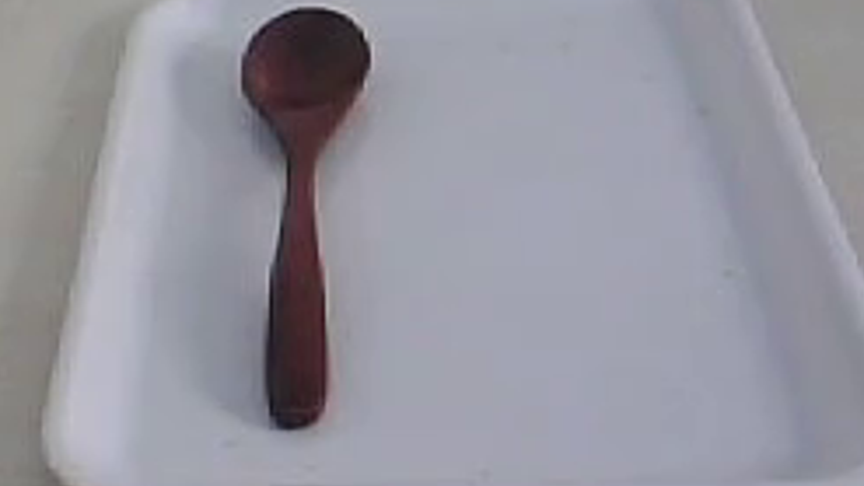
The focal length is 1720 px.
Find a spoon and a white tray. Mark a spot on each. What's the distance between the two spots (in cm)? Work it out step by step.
Spoon: at (309, 54), depth ≈ 52.9 cm
White tray: at (606, 312), depth ≈ 43.8 cm
Offset in the image plane ≈ 10.5 cm
Depth offset = 52.9 - 43.8 = 9.1 cm
Total distance = sqrt(offset in the image plane^2 + depth offset^2) = sqrt(10.5^2 + 9.1^2) = 13.9 cm
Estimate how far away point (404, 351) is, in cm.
43.2
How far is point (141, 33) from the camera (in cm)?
56.2
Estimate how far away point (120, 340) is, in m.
0.438
